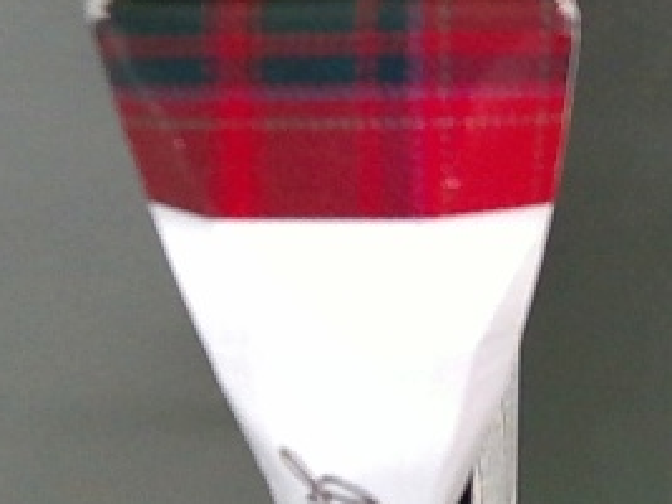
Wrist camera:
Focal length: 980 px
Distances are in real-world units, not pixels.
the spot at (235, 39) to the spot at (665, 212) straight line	16.6 cm
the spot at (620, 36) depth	21.0 cm
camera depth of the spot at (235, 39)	8.9 cm
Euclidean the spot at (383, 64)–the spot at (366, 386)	3.2 cm
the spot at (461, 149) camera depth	9.0 cm
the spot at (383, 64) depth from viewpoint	8.8 cm
